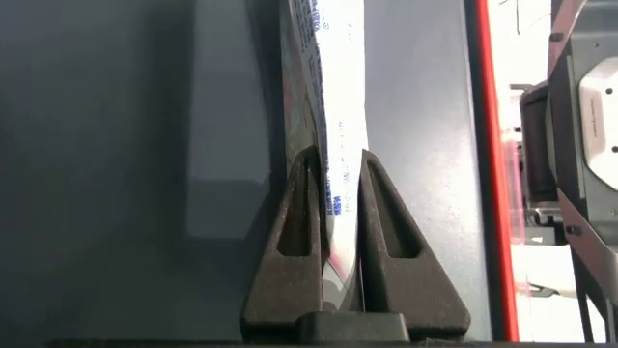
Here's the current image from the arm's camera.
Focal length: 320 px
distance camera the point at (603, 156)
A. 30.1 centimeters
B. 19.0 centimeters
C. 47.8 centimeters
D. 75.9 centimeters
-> A
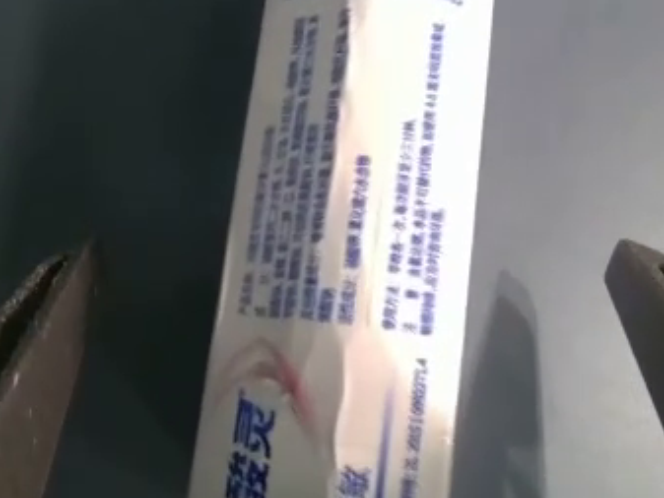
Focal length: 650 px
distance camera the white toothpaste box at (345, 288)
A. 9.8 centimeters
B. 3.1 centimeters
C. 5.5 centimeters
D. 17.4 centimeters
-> A
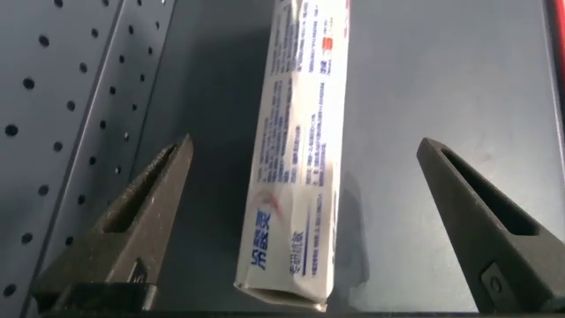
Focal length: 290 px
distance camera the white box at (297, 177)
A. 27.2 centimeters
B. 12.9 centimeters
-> B
